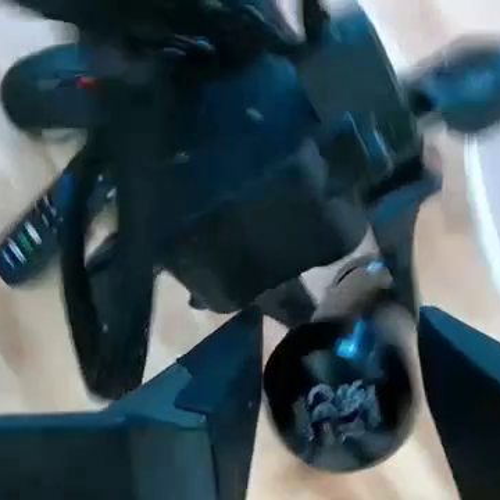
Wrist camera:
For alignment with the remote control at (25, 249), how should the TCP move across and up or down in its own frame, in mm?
246 left, then 74 down
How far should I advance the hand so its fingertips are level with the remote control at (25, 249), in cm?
25.4
